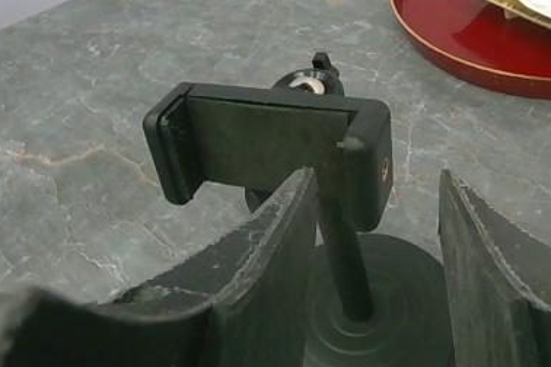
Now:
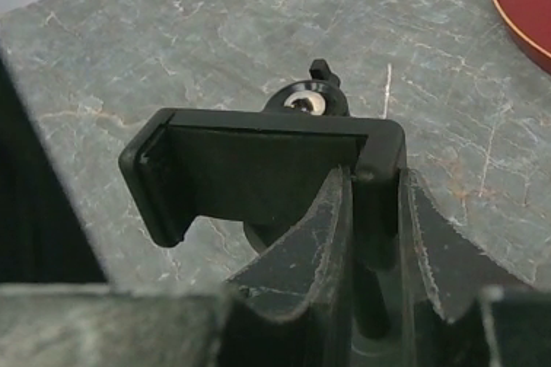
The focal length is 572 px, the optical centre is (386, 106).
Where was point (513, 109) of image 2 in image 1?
[426, 107]
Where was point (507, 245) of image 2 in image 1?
[436, 217]
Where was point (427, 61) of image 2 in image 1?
[345, 76]
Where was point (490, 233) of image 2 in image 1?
[420, 210]
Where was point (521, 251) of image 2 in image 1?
hidden
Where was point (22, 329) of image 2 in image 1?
on the gripper
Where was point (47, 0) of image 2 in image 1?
out of view
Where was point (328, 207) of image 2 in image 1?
on the gripper
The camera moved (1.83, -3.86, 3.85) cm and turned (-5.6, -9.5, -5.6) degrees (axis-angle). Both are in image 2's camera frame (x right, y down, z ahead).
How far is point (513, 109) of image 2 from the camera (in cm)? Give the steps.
Same point in image 1: (426, 107)
Lens distortion: small
Corrected for the turn = (426, 107) rotated by (5.6, 9.5, 5.6) degrees = (526, 59)
Disparity in y = 59 − 109 = -50 px
Pixels from centre = 59 − 106 = -47 px
Depth = (focal length × move down − pixels from centre × move ahead) / disparity = (572 × (-3.86) − (-47) × 3.85) / (-50) = (-2207.92 − (-180.95)) / (-50) = -2026.97 / (-50) = 40.5 cm
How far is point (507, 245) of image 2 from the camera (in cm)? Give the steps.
Same point in image 1: (436, 217)
Lens distortion: small
Corrected for the turn = (436, 217) rotated by (5.6, 9.5, 5.6) degrees = (524, 171)
Disparity in y = 171 − 245 = -74 px
Pixels from centre = 171 − 106 = 65 px
Depth = (focal length × move down − pixels from centre × move ahead) / disparity = (572 × (-3.86) − 65 × 3.85) / (-74) = (-2207.92 − 250.25) / (-74) = -2458.17 / (-74) = 33.2 cm
